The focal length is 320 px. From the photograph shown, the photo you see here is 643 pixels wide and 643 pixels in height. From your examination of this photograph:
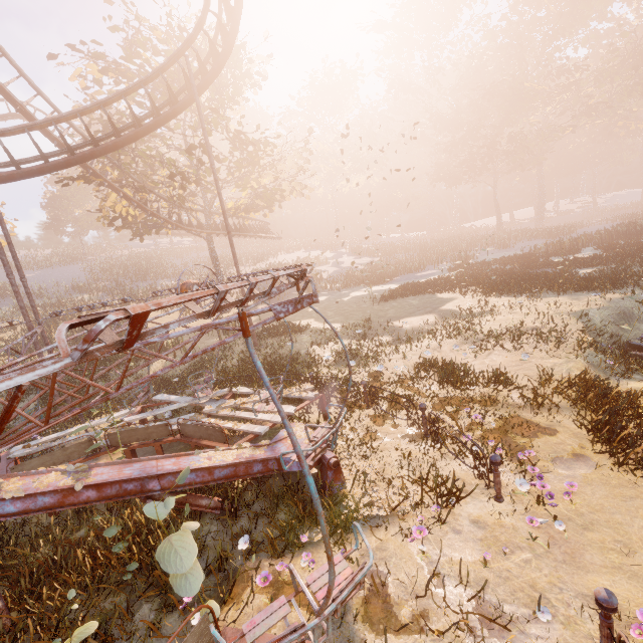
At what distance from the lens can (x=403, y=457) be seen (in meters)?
6.12

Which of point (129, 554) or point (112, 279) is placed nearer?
point (129, 554)

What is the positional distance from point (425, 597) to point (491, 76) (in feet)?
223

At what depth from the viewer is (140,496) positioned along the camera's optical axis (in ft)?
16.3

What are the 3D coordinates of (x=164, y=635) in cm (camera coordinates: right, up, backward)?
(-193, -386, -395)

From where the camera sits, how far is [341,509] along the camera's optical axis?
5371mm

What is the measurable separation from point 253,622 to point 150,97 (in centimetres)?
1563

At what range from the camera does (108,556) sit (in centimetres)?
479

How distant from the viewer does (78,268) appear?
4853 cm

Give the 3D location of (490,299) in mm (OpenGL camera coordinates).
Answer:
(8030, 1025, -15250)

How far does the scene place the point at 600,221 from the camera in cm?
5069

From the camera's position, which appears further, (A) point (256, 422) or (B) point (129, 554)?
(A) point (256, 422)

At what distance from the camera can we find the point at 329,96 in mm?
48844

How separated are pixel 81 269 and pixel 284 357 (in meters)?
49.5

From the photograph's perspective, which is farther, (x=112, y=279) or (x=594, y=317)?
(x=112, y=279)

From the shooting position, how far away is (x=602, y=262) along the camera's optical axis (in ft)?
57.9

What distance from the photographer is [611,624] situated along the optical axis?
2.85 m

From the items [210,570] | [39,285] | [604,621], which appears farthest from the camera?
[39,285]

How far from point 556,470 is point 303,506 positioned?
4.16 m

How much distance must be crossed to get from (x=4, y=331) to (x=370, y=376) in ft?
103

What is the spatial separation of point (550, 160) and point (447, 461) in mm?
85756

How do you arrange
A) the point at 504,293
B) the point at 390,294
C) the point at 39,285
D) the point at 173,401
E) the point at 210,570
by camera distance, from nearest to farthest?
the point at 210,570
the point at 173,401
the point at 504,293
the point at 390,294
the point at 39,285

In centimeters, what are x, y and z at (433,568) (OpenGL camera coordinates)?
(144, -316, -412)
